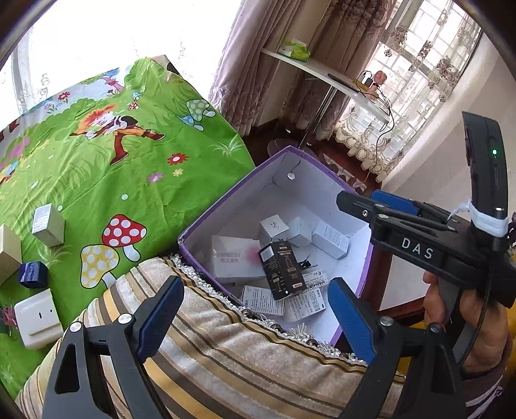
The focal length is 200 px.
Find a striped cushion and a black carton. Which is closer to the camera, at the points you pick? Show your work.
Striped cushion: pixel (258, 371), depth ≈ 10.3 cm
Black carton: pixel (283, 270), depth ≈ 29.2 cm
Depths: 10.3 < 29.2
Answer: striped cushion
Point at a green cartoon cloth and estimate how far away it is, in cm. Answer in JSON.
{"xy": [129, 180], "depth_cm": 25.3}
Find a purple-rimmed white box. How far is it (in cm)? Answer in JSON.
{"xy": [226, 206], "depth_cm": 30.6}
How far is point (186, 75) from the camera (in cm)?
74.5
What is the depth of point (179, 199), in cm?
26.2
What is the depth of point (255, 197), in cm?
43.6
